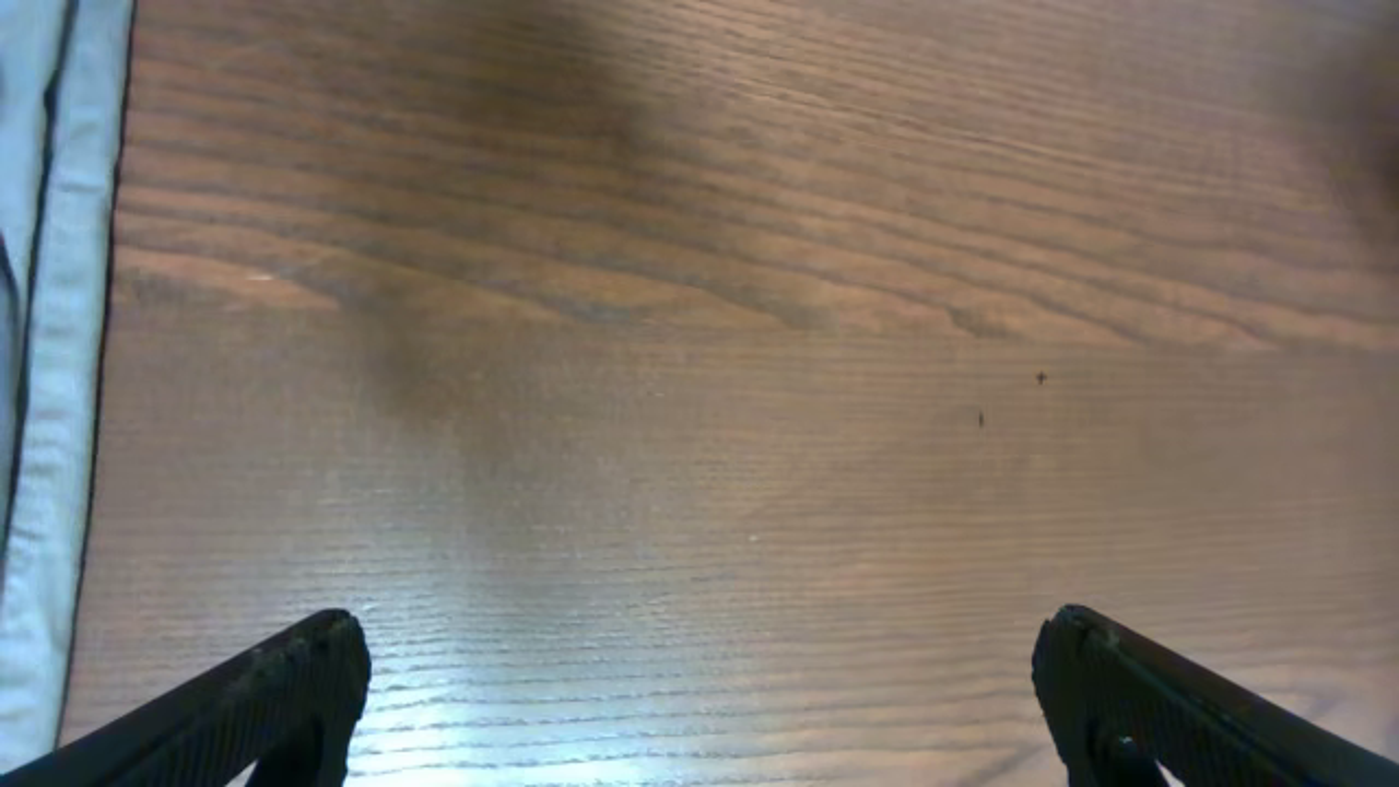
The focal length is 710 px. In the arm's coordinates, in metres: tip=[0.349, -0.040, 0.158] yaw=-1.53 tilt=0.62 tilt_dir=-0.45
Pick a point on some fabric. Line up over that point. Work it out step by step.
Fabric: pixel (66, 40)
Where the gripper would land: (555, 525)
Offset right in the image ≈ -0.148 m
Offset up in the image ≈ 0.146 m
Image right, in the arm's axes = (cos(yaw), sin(yaw)) = (cos(-1.53), sin(-1.53)) = (0.041, -0.999)
Image up, in the arm's axes = (-sin(yaw), cos(yaw)) = (0.999, 0.041)
Move = offset right × image right + offset up × image up = -0.148 × (0.041, -0.999) + 0.146 × (0.999, 0.041) = (0.140, 0.154) m
New position = tip + move = (0.349, -0.040) + (0.140, 0.154) = (0.489, 0.114) m
Distance to move = √(0.140² + 0.154²) = 0.208 m
Lined up to begin with (within 0.02 m)? 0.208 ≥ 0.02, so no
